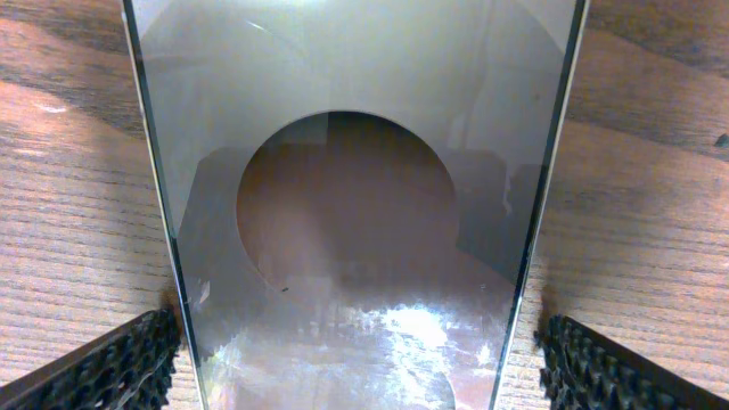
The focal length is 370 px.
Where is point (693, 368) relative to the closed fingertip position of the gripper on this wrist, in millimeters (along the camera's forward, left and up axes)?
(8, -93, -12)

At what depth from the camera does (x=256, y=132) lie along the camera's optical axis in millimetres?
70

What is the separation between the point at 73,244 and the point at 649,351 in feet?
0.50

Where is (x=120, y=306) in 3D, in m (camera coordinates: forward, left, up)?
(0.095, 0.064, -0.026)

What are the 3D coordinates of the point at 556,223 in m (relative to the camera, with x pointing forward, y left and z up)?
(0.087, -0.044, -0.004)

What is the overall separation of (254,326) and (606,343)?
0.08 meters

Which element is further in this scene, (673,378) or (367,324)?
(367,324)

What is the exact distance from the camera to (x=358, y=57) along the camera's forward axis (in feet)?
0.21

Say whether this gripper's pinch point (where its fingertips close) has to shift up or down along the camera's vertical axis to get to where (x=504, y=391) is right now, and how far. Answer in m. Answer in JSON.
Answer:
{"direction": "down", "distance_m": 0.020}

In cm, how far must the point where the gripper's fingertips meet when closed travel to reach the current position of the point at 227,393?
4.1

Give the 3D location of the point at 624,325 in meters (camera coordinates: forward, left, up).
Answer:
(0.098, -0.069, -0.032)

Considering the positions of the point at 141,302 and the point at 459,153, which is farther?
the point at 141,302

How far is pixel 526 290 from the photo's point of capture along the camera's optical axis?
94 millimetres

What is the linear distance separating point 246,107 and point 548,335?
9.0 centimetres

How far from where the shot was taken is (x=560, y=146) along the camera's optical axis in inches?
3.14

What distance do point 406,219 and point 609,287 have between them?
59mm

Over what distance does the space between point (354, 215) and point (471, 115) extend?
0.03 m

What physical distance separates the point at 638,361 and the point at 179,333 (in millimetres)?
104

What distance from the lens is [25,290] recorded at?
0.307 feet

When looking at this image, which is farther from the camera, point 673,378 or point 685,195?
point 685,195

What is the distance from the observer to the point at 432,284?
0.08 m

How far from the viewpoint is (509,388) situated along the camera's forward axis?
0.11 metres

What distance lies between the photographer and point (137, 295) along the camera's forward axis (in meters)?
0.09

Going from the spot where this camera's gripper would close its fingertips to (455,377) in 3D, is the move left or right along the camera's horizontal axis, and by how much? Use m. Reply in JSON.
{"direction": "right", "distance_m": 0.023}

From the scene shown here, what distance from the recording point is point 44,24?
0.230 ft
